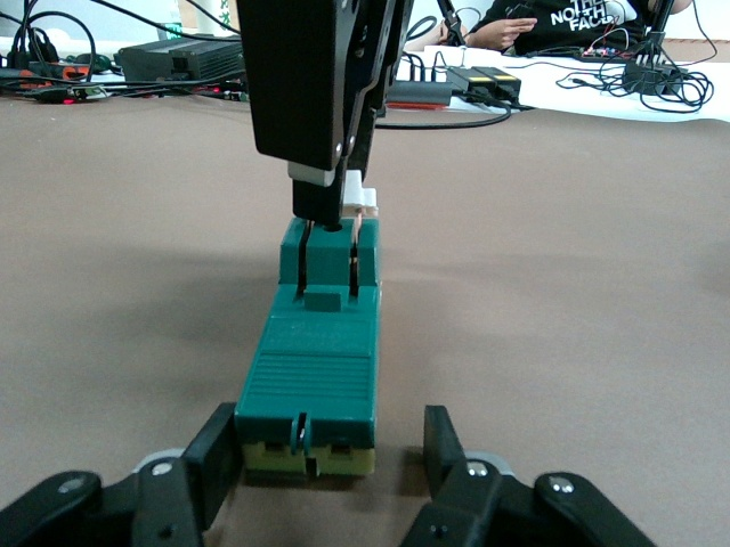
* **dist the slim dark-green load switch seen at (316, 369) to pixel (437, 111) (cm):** 50.3
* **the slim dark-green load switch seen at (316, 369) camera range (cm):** 14.8
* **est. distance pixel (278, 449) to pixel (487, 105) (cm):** 59.2
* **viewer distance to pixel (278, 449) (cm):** 13.9
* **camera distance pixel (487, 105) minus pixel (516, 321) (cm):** 39.6
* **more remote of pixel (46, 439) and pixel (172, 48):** pixel (172, 48)
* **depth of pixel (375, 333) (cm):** 16.3
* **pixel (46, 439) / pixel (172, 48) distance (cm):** 64.8
